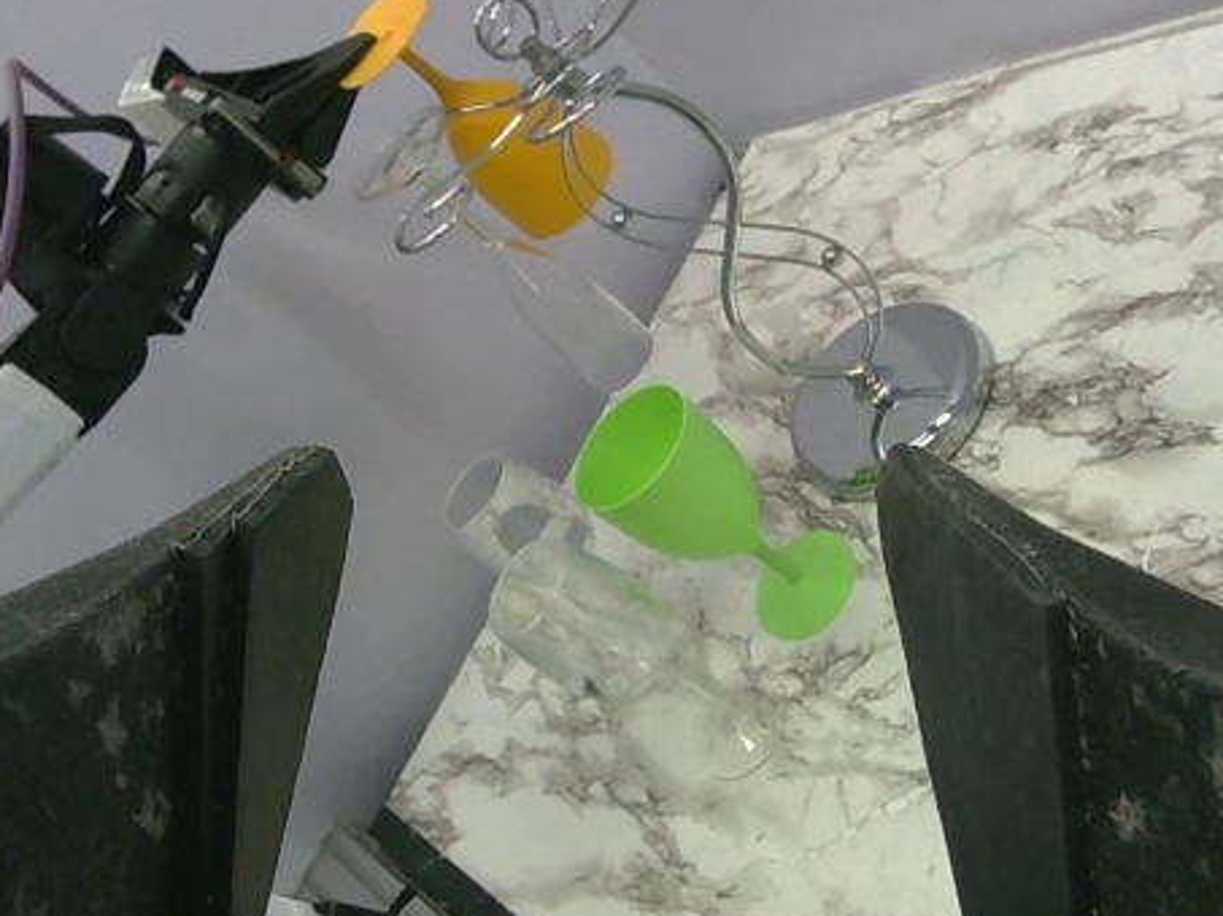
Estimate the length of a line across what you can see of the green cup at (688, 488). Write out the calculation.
Actual size ≈ 18.4 cm
Endpoints: (598, 426), (845, 596)
Size in the image = √((845 − 598)² + (596 − 426)²) = 300 px
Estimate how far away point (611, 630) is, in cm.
59.0
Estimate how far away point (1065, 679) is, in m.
0.083
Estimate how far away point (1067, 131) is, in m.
0.752
